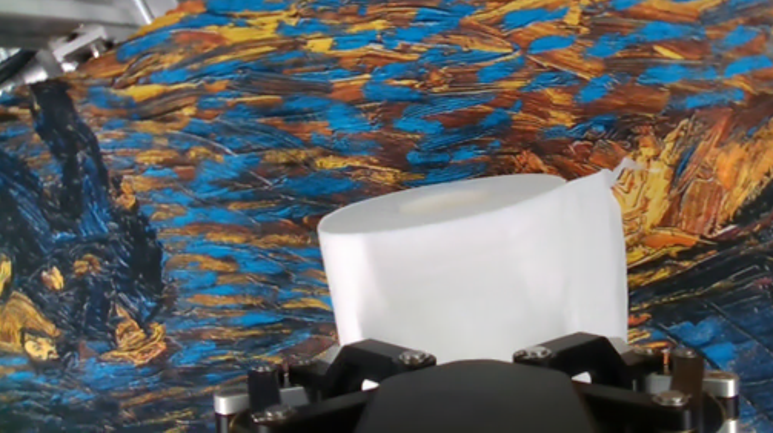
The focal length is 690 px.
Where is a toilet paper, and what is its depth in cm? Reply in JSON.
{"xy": [475, 264], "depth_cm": 25.9}
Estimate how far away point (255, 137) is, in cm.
35.5
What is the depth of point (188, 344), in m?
0.376
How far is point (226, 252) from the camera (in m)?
0.367
